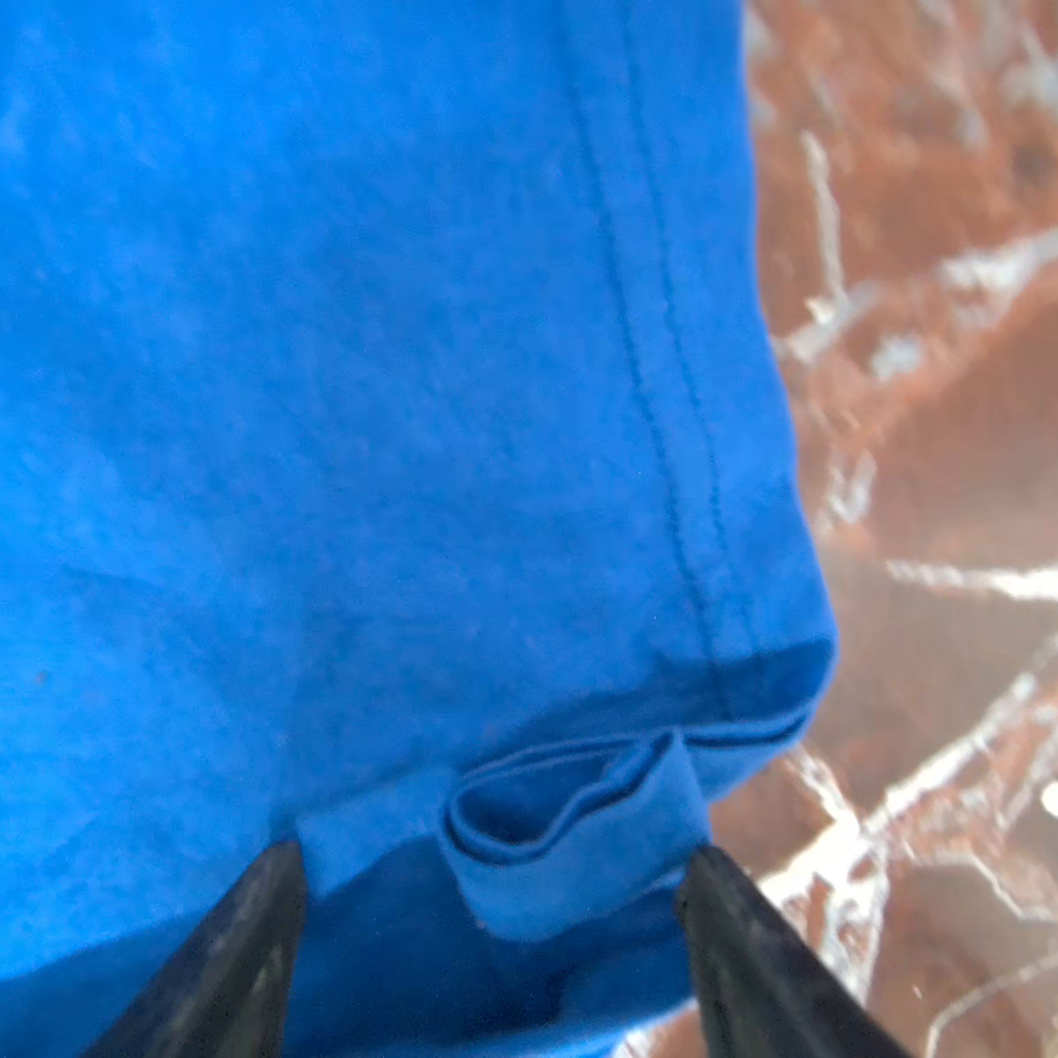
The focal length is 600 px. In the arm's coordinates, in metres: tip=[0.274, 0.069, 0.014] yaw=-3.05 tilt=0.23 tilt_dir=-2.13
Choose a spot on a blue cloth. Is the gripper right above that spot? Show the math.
Blue cloth: pixel (229, 497)
Spot straight below the gripper: (474, 838)
Offset right in the image: about -0.032 m
Offset up in the image: about 0.057 m
Image right, in the arm's axes = (cos(yaw), sin(yaw)) = (cos(-3.05), sin(-3.05)) = (-0.996, -0.091)
Image up, in the arm's axes = (-sin(yaw), cos(yaw)) = (0.091, -0.996)
Move = offset right * image right + offset up * image up = -0.032 * (-0.996, -0.091) + 0.057 * (0.091, -0.996) = (0.037, -0.054) m
Goal = tip + move = (0.274, 0.069) + (0.037, -0.054) = (0.311, 0.015) m
Distance to move = sqrt(0.037^2 + (-0.054)^2) = 0.065 m
Lined up (within 0.02 m)? 0.065 >= 0.02, so no
